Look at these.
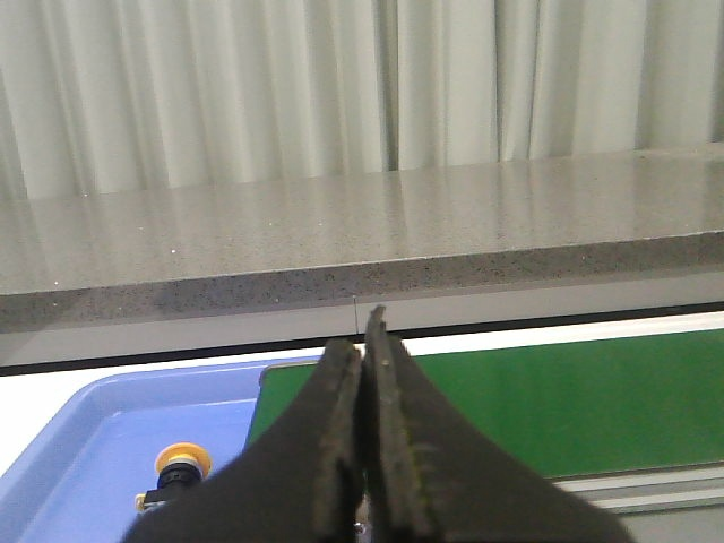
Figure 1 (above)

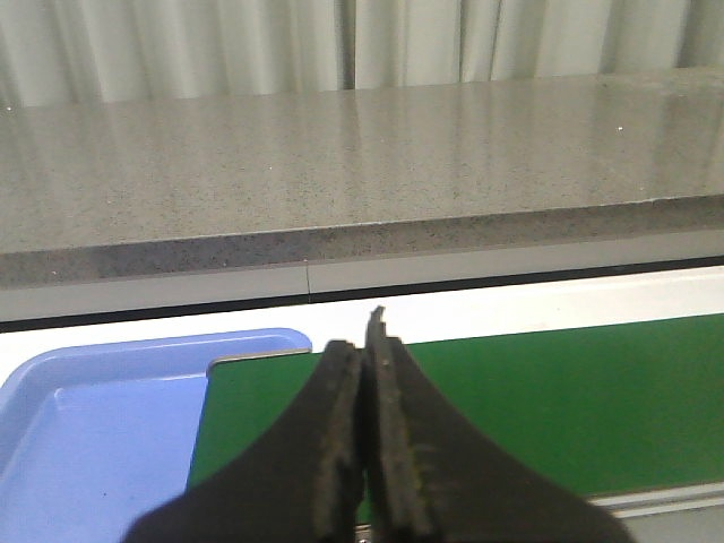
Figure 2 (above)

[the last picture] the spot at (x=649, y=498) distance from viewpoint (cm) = 31.9
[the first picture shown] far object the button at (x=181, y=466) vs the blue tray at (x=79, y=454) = blue tray
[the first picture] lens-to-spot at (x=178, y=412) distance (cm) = 51.9
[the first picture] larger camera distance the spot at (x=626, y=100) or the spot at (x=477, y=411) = spot at (x=626, y=100)
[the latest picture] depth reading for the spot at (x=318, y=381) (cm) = 9.3
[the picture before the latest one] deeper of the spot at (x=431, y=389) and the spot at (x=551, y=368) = spot at (x=551, y=368)
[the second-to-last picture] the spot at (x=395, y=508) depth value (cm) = 6.8
